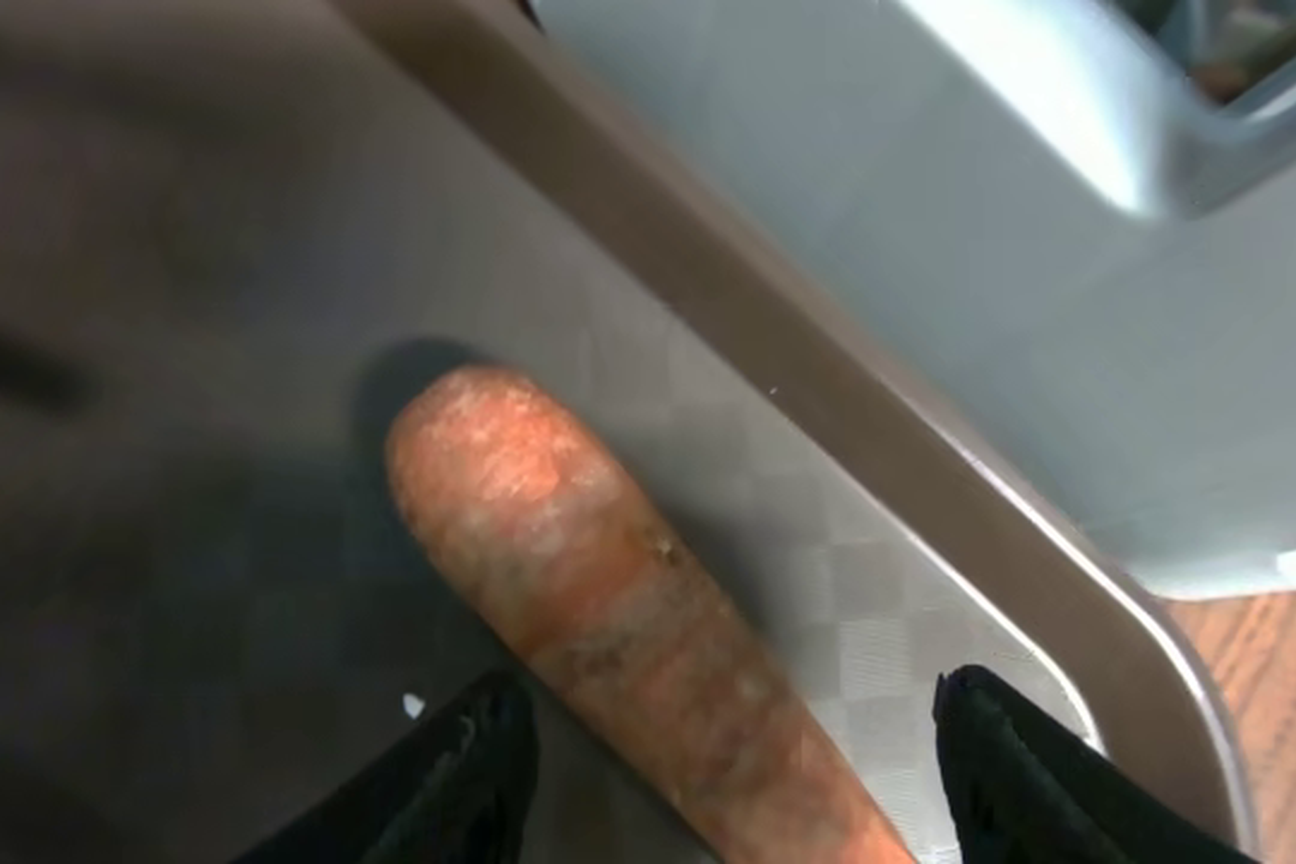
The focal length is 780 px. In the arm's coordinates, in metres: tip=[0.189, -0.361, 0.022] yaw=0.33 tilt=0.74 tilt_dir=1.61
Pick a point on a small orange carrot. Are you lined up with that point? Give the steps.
Small orange carrot: pixel (586, 589)
Going straight down, the gripper lands at: (718, 707)
Error right in the picture ≈ -0.016 m
Error up in the picture ≈ 0.014 m
Picture right, in the arm's axes = (cos(yaw), sin(yaw)) = (cos(0.33), sin(0.33)) = (0.946, 0.324)
Picture up, in the arm's axes = (-sin(yaw), cos(yaw)) = (-0.324, 0.946)
Move = error right × picture right + error up × picture up = -0.016 × (0.946, 0.324) + 0.014 × (-0.324, 0.946) = (-0.020, 0.008) m
Goal = tip + move = (0.189, -0.361) + (-0.020, 0.008) = (0.169, -0.353) m
Distance to move = √((-0.020)² + 0.008²) = 0.022 m
Lined up (within 0.02 m)? 0.022 ≥ 0.02, so no
